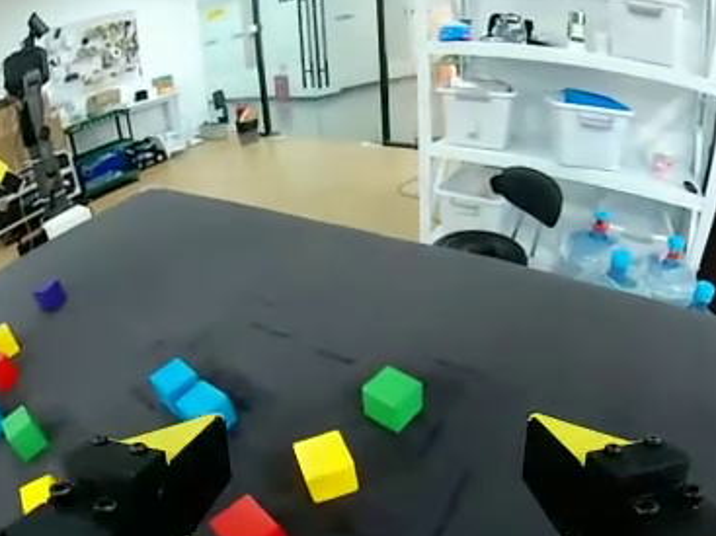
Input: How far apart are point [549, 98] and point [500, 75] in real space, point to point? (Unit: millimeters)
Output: 484 millimeters
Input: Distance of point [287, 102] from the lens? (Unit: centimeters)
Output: 390.2 centimeters
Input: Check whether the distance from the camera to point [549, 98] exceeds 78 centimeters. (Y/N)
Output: Y
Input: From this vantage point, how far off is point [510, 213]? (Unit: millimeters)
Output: 1521 millimeters
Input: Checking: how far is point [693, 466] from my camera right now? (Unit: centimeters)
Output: 19.5 centimeters
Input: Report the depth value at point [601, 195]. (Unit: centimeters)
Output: 144.8 centimeters
